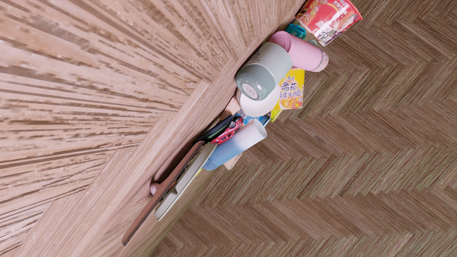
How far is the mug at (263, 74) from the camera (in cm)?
71.3
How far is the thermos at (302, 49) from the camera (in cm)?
80.0
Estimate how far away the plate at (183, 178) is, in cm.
79.2
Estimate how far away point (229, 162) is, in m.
1.26
